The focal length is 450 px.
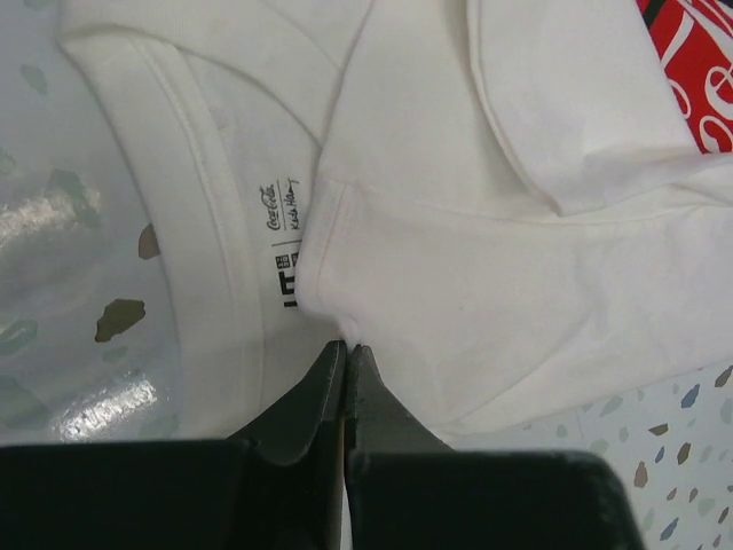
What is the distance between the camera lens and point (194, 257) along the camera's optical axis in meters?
0.155

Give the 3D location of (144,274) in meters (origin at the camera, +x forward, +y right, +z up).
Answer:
(0.151, -0.078, 0.001)

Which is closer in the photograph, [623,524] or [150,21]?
[623,524]

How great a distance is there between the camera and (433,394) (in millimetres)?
197

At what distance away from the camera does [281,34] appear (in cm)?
14.9

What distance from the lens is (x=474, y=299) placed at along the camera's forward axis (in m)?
0.197

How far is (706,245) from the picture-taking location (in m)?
0.245

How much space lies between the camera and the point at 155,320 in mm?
155

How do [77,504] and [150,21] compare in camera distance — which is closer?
[77,504]

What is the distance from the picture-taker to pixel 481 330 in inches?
7.91

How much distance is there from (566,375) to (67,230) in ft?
0.720

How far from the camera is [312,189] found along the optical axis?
165 mm

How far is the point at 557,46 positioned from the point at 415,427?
174 mm

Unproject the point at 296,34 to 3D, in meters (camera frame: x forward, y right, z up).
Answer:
(0.150, -0.026, 0.083)

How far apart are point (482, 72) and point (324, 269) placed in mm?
98

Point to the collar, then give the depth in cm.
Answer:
(205, 229), 15.4 cm

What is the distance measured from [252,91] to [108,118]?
0.046 metres

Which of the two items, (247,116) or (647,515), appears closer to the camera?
(247,116)
